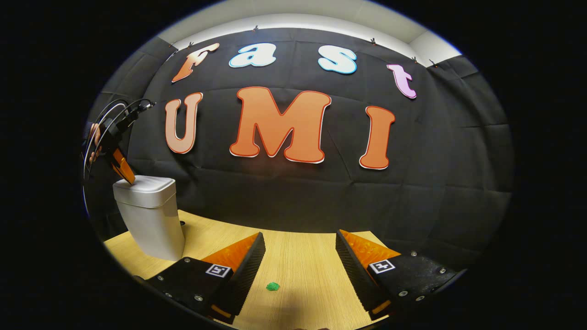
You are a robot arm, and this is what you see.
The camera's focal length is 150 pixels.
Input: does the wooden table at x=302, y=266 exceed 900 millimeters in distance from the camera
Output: Nope.
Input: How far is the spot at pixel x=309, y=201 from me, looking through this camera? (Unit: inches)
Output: 22.7 inches.
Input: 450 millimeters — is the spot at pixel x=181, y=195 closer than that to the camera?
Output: Nope.
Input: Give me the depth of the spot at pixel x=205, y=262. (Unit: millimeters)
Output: 69 millimeters.
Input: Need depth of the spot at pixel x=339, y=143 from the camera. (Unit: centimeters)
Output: 53.0 centimeters.
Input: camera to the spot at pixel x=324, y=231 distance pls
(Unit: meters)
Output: 0.609 meters.
